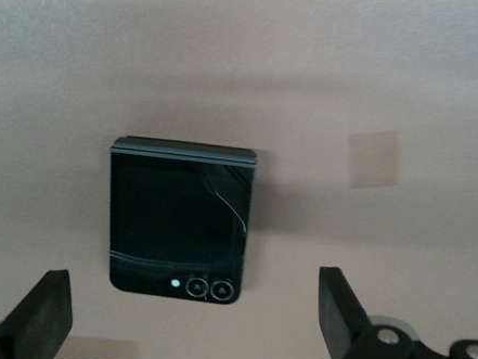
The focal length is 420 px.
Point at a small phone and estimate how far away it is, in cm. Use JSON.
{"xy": [180, 194], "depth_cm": 20.9}
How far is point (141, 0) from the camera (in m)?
0.199
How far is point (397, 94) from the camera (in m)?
0.202
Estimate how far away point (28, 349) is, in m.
0.118
